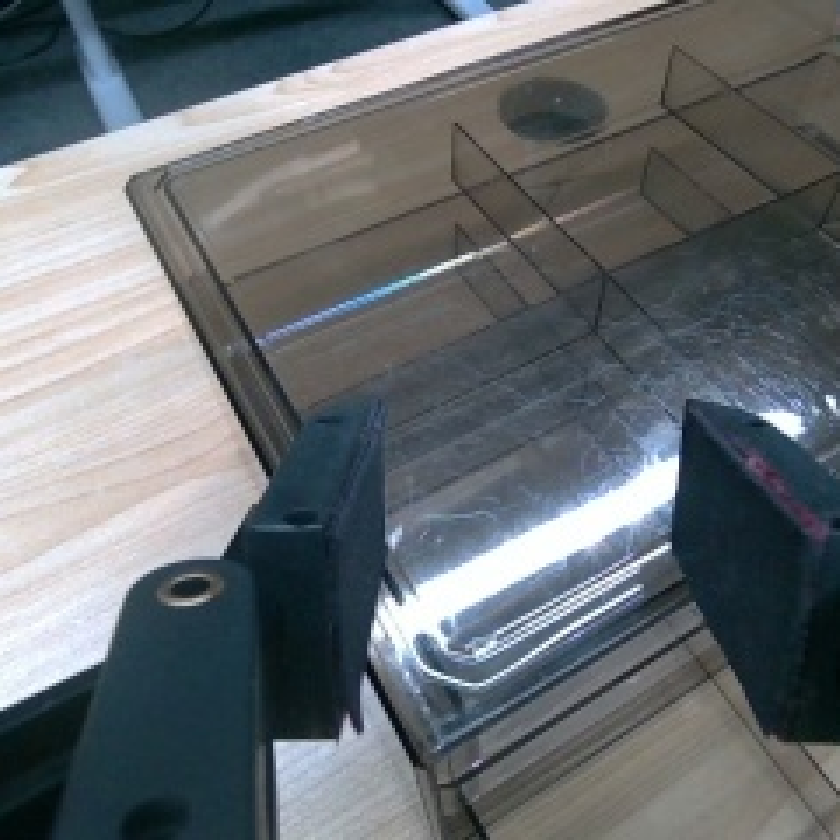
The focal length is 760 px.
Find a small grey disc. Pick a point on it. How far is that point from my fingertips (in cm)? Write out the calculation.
Where the fingertips would meet: at (523, 471), depth ≈ 11.4 cm
Small grey disc: at (554, 110), depth ≈ 20.6 cm
Forward = object depth − fingertip depth = 20.6 − 11.4 = 9.2 cm
Right of the fingertips ≈ 1.6 cm
Down from the fingertips ≈ -9.2 cm
Distance = √(forward² + right² + down²) = √(9.2² + 1.6² + (-9.2)²) = 13.1 cm
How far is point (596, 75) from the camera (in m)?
0.205
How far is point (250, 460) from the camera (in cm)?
23.8
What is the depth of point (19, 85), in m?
1.429
